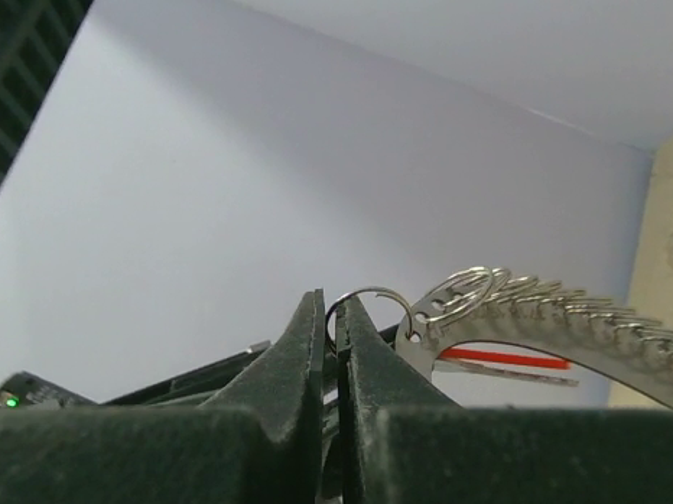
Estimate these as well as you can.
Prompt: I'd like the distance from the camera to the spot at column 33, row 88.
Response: 252.1 cm.

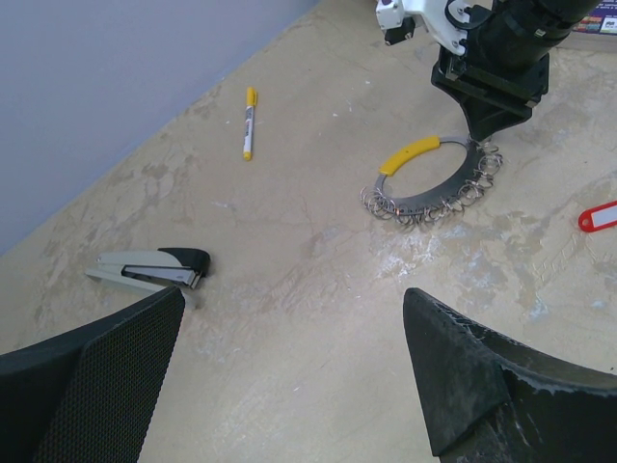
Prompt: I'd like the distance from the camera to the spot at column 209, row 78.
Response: 61.0 cm.

